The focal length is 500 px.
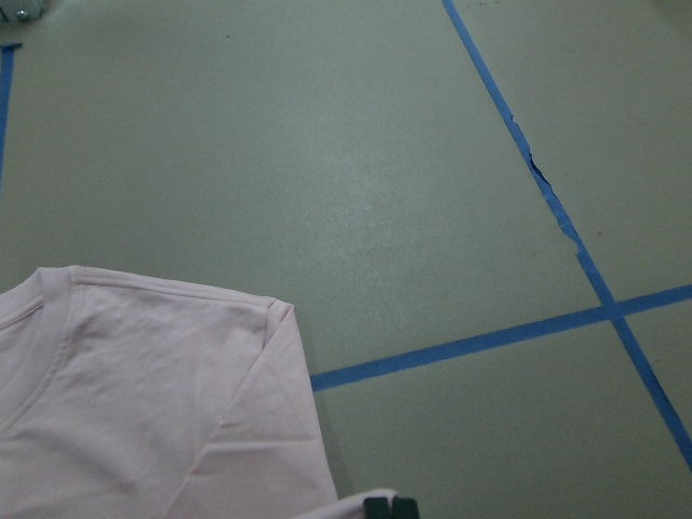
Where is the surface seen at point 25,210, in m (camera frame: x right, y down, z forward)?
(-0.227, -0.033, 0.352)

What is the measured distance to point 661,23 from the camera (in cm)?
48.8

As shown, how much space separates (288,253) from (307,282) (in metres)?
0.026

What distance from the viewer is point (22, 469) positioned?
26.8 centimetres

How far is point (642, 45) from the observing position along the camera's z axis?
47.0 cm

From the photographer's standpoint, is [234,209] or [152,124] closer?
[234,209]

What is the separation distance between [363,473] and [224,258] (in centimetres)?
16.3

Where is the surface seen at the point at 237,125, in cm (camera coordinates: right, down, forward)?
(-8.8, -10.5, 40.0)

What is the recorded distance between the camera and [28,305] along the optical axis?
31.6 centimetres

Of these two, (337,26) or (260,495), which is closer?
(260,495)

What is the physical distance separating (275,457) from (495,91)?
0.342 metres

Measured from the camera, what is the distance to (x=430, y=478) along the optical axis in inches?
10.86

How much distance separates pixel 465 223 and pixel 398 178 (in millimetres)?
61

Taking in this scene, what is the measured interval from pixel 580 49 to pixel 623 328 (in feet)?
0.917

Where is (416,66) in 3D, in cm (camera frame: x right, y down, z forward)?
(6.2, -17.0, 44.4)

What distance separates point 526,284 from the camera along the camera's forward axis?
1.114 ft

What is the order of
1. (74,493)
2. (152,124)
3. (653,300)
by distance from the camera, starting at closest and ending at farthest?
1. (74,493)
2. (653,300)
3. (152,124)

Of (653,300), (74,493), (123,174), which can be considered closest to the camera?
(74,493)

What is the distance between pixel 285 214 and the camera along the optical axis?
1.178ft

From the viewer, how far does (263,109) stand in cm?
41.0

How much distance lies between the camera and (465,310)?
1.076 feet

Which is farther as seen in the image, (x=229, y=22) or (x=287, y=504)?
(x=229, y=22)

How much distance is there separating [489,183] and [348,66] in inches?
6.51
